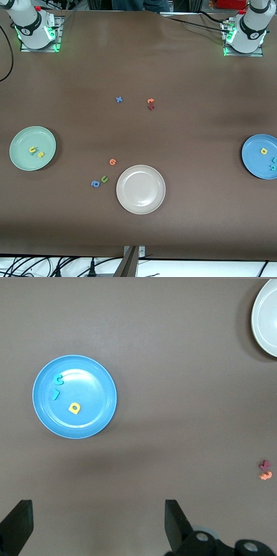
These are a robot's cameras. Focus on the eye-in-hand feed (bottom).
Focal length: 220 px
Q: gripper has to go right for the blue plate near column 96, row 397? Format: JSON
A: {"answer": false}
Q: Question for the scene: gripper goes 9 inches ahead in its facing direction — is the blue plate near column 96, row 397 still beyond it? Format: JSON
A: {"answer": true}
